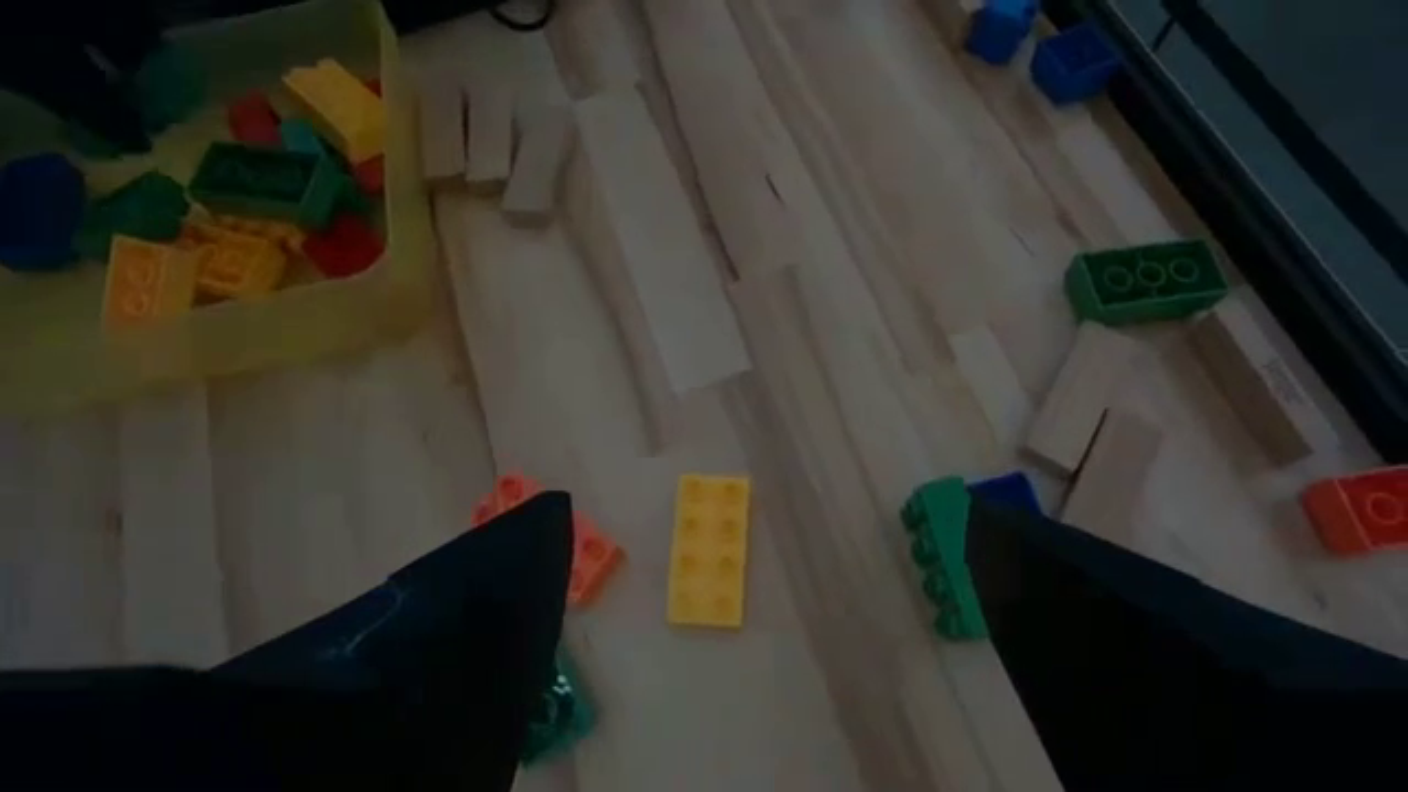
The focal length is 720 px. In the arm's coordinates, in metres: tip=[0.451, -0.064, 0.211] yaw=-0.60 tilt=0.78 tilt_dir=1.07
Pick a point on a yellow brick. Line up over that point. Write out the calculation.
Yellow brick: at (711, 502)
Where the gripper would land: (785, 645)
Gap right in the image ≈ -0.030 m
Gap up in the image ≈ 0.057 m
Image right, in the arm's axes = (cos(yaw), sin(yaw)) = (cos(-0.60), sin(-0.60)) = (0.825, -0.565)
Image up, in the arm's axes = (-sin(yaw), cos(yaw)) = (0.565, 0.825)
Move = gap right × image right + gap up × image up = -0.030 × (0.825, -0.565) + 0.057 × (0.565, 0.825) = (0.007, 0.064) m
New position = tip + move = (0.451, -0.064) + (0.007, 0.064) = (0.458, 0.000) m
Length of the move = √(0.007² + 0.064²) = 0.064 m
Lined up to begin with (within 0.02 m)? 0.064 ≥ 0.02, so no
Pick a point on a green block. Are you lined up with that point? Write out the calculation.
Green block: at (1156, 282)
Where the gripper would land: (785, 645)
Gap right in the image ≈ 0.184 m
Gap up in the image ≈ 0.162 m
Image right, in the arm's axes = (cos(yaw), sin(yaw)) = (cos(-0.60), sin(-0.60)) = (0.825, -0.565)
Image up, in the arm's axes = (-sin(yaw), cos(yaw)) = (0.565, 0.825)
Move = gap right × image right + gap up × image up = 0.184 × (0.825, -0.565) + 0.162 × (0.565, 0.825) = (0.243, 0.030) m
New position = tip + move = (0.451, -0.064) + (0.243, 0.030) = (0.694, -0.034) m
Length of the move = √(0.243² + 0.030²) = 0.245 m
Lined up (within 0.02 m)? 0.245 ≥ 0.02, so no
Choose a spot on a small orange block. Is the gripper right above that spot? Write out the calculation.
Small orange block: at (1356, 504)
Where the gripper would land: (785, 645)
Gap right in the image ≈ 0.241 m
Gap up in the image ≈ 0.052 m
Image right, in the arm's axes = (cos(yaw), sin(yaw)) = (cos(-0.60), sin(-0.60)) = (0.825, -0.565)
Image up, in the arm's axes = (-sin(yaw), cos(yaw)) = (0.565, 0.825)
Move = gap right × image right + gap up × image up = 0.241 × (0.825, -0.565) + 0.052 × (0.565, 0.825) = (0.228, -0.093) m
New position = tip + move = (0.451, -0.064) + (0.228, -0.093) = (0.679, -0.157) m
Length of the move = √(0.228² + (-0.093)²) = 0.246 m
Lined up (within 0.02 m)? 0.246 ≥ 0.02, so no
